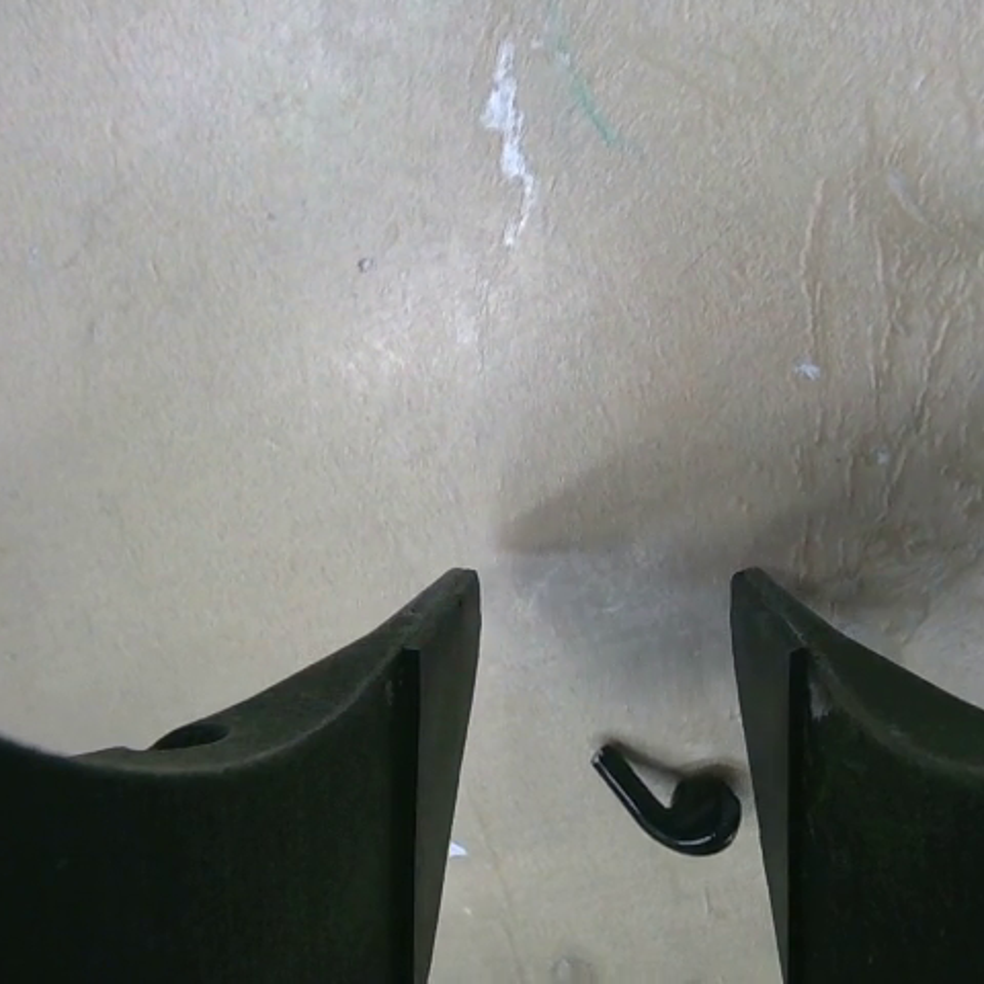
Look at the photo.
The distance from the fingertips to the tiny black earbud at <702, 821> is 6.2 centimetres.
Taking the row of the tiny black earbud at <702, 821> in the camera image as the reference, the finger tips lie above it.
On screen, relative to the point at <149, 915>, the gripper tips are higher.
